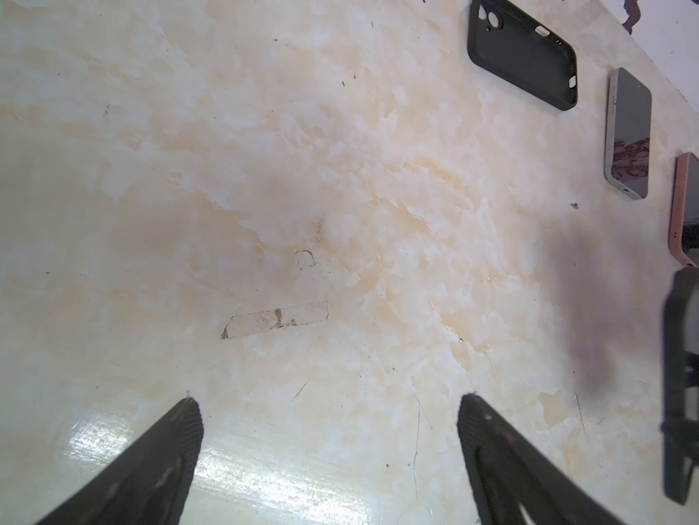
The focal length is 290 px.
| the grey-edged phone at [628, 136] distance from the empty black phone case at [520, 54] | 179 mm |
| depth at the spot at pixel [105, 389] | 145 mm |
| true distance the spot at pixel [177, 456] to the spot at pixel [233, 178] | 146 mm |
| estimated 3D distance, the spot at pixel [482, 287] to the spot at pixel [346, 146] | 161 mm |
